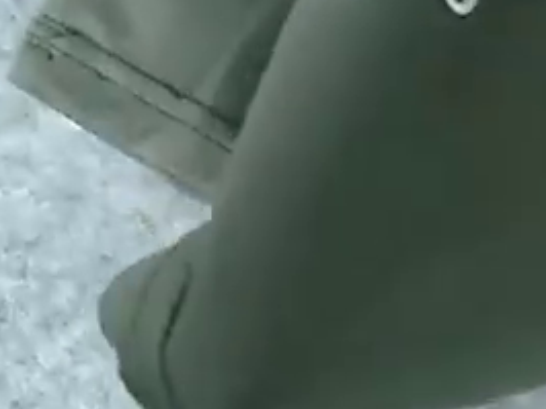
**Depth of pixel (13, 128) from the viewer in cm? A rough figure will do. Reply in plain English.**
I'd say 26 cm.

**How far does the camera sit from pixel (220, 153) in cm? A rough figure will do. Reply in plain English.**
It's 25 cm away.

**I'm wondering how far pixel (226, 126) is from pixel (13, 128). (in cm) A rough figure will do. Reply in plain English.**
Around 6 cm, point to point.

